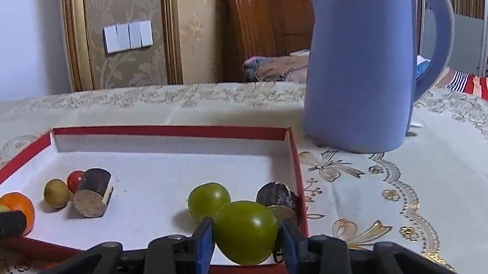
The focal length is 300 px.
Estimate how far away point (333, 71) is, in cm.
34.4
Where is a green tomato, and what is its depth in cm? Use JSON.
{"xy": [245, 227], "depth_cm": 12.8}
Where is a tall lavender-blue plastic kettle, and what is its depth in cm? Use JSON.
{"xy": [364, 87], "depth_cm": 33.0}
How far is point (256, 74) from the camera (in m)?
1.13
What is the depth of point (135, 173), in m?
0.31
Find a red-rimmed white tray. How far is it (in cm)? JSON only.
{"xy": [155, 165], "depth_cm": 32.6}
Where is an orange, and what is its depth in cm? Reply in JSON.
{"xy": [14, 200], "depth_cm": 21.1}
